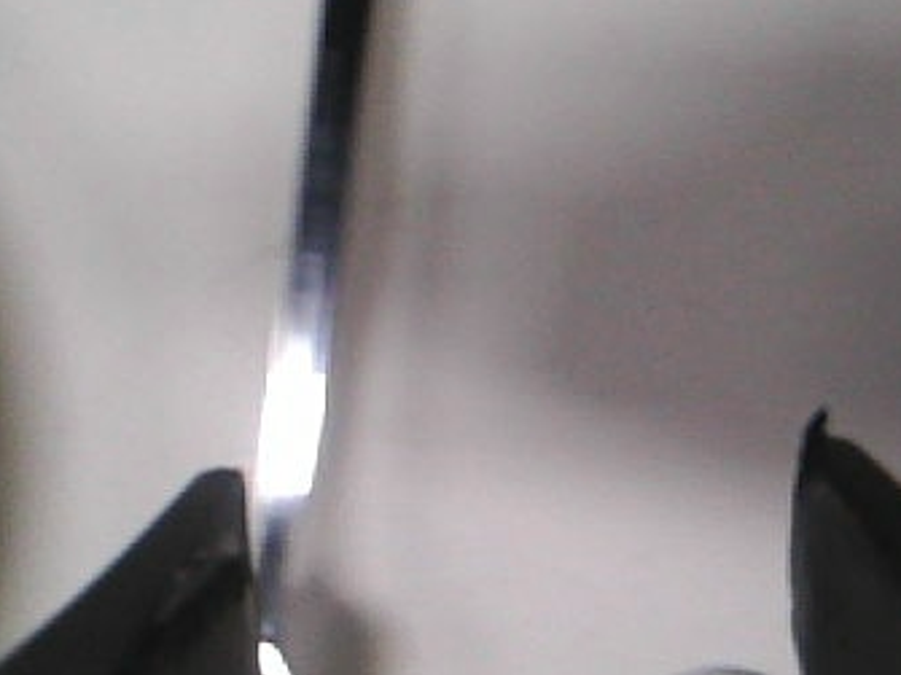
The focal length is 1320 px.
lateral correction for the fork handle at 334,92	Left.
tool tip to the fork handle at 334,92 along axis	0.063 m.
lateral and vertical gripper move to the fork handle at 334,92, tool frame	0.024 m to the left; 0.024 m up.
